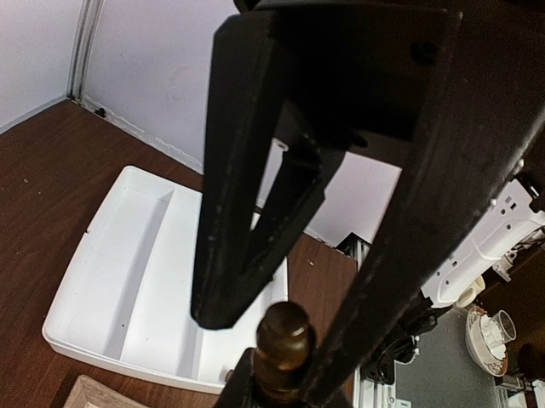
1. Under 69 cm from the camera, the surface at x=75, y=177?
Yep.
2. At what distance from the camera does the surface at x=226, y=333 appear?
The camera is 33.1 cm from the surface at x=226, y=333.
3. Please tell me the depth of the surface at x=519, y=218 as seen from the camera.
Depth: 23.4 cm.
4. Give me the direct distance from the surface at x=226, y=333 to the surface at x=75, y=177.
~32.2 cm
